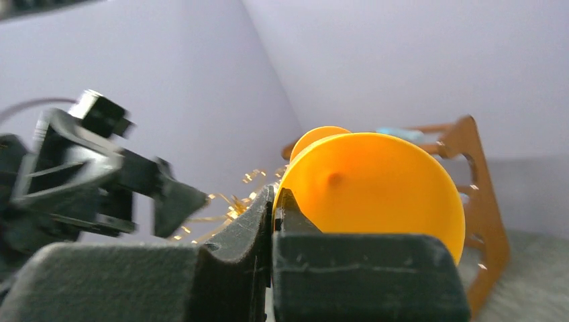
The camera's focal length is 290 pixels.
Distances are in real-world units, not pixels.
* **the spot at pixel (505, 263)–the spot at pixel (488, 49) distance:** 39.9 centimetres
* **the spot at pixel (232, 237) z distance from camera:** 8.4 centimetres
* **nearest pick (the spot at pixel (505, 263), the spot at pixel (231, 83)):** The spot at pixel (505, 263)
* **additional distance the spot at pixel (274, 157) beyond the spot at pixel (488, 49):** 47.1 centimetres
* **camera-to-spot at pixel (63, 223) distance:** 24.9 centimetres
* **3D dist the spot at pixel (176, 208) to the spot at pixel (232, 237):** 23.3 centimetres
